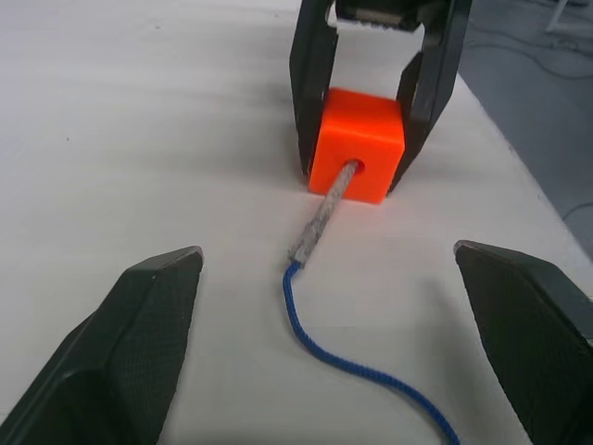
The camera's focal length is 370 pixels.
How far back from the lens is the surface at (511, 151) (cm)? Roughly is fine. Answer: 17
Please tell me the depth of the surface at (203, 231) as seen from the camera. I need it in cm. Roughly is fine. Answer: 12
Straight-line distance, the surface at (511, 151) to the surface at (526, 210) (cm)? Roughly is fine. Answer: 4
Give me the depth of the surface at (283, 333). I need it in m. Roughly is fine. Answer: 0.10
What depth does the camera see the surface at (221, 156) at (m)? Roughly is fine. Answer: 0.15
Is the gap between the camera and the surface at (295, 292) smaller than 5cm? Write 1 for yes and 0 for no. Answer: 0
